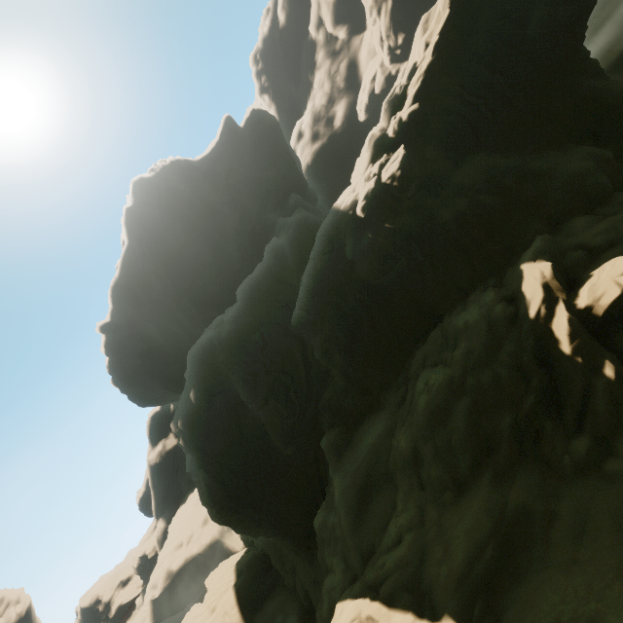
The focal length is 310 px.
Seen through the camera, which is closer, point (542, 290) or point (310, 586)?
point (542, 290)

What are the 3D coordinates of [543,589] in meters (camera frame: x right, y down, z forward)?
(7.38, 8.84, 9.91)

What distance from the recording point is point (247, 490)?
989 inches

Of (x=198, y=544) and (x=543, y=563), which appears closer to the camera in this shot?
(x=543, y=563)

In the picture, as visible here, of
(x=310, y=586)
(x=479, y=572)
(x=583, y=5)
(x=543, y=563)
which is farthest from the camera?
(x=310, y=586)

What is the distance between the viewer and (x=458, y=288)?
56.4 ft

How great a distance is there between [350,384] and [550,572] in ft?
46.0

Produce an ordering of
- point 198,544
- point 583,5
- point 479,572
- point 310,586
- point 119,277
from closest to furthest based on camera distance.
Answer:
point 479,572 → point 583,5 → point 310,586 → point 119,277 → point 198,544

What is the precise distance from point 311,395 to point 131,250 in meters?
31.7

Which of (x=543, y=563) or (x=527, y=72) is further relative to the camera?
(x=527, y=72)

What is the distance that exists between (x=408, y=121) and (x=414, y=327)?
12556 mm

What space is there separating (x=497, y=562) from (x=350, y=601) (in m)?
6.27

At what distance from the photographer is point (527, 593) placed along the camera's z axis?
10188 mm

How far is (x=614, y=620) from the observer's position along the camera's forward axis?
8.36 m

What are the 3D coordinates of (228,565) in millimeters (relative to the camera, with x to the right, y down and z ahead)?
(-10579, 32232, 39594)

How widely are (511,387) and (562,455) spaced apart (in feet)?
8.65

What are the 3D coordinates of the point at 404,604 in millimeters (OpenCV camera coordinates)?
(3558, 11195, 11922)

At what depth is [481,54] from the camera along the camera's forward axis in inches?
680

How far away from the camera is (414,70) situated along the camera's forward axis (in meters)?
19.2

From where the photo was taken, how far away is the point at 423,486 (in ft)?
48.6

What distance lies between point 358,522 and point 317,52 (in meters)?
97.4

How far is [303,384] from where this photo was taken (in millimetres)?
24516

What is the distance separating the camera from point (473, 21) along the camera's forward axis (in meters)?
17.1
